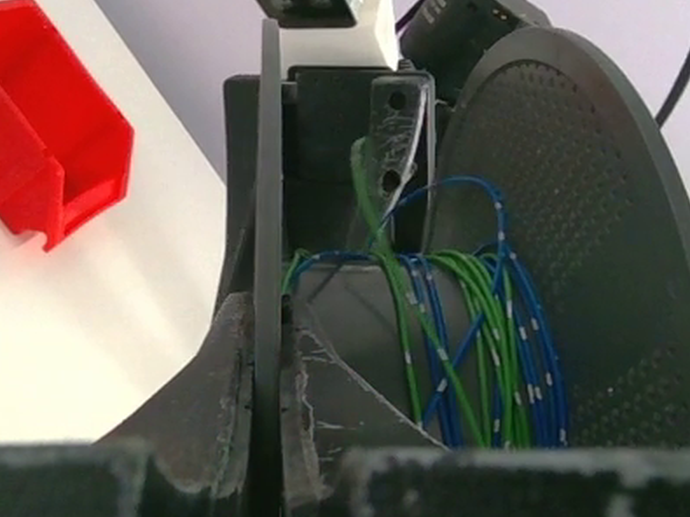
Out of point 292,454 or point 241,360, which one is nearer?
point 292,454

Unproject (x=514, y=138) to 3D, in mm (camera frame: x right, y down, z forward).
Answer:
(41, -29, 186)

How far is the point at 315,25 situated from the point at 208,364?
0.797 feet

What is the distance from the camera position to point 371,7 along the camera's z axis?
1.027ft

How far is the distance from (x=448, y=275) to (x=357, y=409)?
10.3 cm

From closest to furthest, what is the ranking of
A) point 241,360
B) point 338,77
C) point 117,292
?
point 241,360, point 338,77, point 117,292

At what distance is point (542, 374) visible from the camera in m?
0.161

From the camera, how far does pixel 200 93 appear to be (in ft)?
2.949

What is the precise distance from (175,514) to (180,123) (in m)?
0.845

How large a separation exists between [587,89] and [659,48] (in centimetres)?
71.3

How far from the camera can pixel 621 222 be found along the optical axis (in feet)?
0.459

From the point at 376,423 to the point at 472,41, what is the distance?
315 mm

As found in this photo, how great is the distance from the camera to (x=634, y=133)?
13.7 cm

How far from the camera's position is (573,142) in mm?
158

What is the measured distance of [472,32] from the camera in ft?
1.205

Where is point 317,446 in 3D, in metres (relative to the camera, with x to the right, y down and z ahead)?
(-0.003, 0.019, 0.077)

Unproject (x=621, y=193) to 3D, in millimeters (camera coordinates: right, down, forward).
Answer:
(50, -12, 140)

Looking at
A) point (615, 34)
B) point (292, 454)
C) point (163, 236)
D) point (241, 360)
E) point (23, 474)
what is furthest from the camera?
point (615, 34)

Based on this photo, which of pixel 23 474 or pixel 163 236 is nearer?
pixel 23 474

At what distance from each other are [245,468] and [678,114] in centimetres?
83.5

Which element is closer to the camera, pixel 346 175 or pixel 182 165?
pixel 346 175

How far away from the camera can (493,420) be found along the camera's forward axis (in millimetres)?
165

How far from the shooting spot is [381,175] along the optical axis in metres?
0.310
